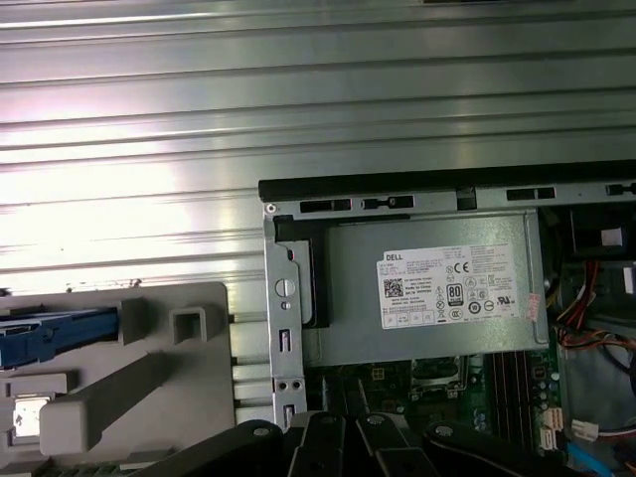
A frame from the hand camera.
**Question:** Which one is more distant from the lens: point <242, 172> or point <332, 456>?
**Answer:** point <242, 172>

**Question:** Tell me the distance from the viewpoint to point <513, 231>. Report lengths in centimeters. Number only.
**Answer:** 22.0

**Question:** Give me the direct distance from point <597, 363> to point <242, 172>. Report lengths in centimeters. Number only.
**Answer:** 38.8

